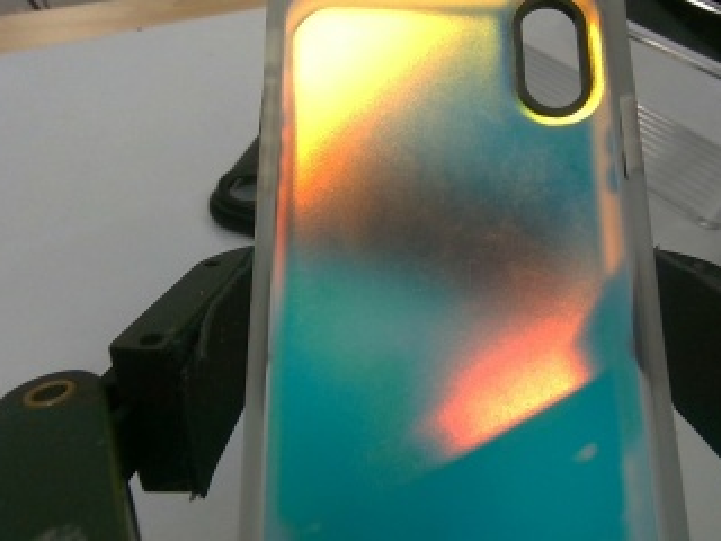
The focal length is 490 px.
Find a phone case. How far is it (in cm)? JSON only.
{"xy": [460, 400], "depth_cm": 7.8}
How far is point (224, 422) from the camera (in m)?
0.078
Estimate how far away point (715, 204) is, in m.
0.279
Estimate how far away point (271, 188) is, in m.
0.084
